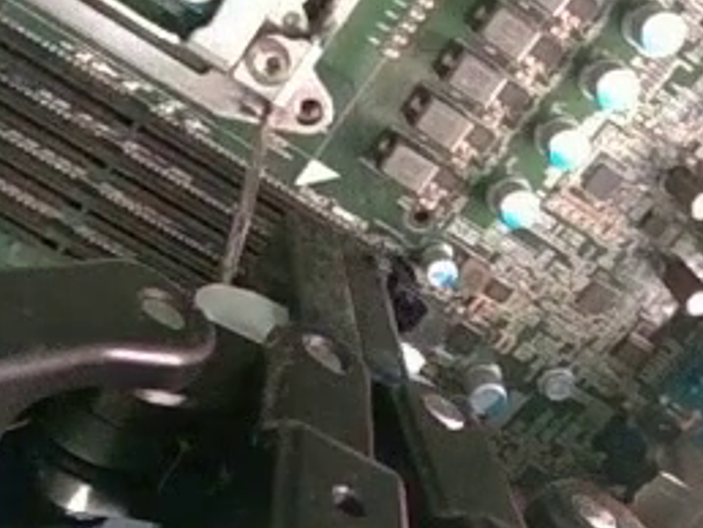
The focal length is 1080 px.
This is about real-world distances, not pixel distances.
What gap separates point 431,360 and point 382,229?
34 mm

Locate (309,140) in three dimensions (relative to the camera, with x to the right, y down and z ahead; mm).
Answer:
(-9, -25, 219)

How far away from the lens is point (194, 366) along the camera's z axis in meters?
0.107

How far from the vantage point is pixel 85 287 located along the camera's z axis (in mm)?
105

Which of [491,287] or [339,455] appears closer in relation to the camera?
[339,455]

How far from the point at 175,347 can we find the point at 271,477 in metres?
0.020

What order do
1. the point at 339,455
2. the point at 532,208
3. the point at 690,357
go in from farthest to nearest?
the point at 690,357
the point at 532,208
the point at 339,455

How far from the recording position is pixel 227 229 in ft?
0.735

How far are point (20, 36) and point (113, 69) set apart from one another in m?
0.018

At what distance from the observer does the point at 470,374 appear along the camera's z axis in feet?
0.801

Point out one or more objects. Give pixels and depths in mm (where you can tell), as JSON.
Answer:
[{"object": "thin lever wire", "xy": [246, 194]}, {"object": "motherboard", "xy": [655, 44], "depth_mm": 210}]

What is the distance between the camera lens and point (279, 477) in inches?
3.56

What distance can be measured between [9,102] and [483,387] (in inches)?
4.58

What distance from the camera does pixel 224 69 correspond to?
0.205m

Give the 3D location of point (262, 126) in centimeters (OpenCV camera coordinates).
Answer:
(-1.8, -2.7, 21.5)

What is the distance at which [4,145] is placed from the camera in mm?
211

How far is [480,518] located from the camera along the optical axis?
0.101 m

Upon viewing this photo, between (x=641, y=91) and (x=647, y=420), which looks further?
(x=647, y=420)
